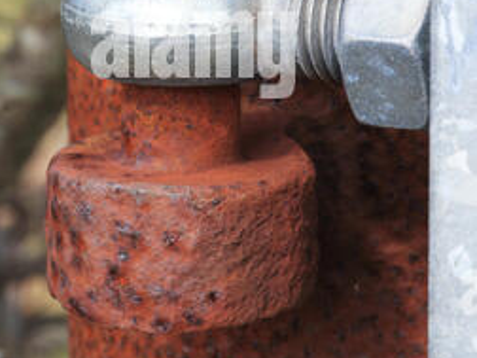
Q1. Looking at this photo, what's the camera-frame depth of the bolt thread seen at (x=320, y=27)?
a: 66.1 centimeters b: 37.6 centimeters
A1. b: 37.6 centimeters

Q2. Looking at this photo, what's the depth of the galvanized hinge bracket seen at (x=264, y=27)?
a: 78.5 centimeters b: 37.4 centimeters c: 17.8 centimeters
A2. b: 37.4 centimeters

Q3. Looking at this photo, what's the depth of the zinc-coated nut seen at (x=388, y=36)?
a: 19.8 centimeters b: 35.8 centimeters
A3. b: 35.8 centimeters

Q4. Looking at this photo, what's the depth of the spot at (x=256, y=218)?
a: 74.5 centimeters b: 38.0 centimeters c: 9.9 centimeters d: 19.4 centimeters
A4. b: 38.0 centimeters

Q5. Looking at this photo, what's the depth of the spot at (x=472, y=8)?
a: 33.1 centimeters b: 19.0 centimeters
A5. a: 33.1 centimeters

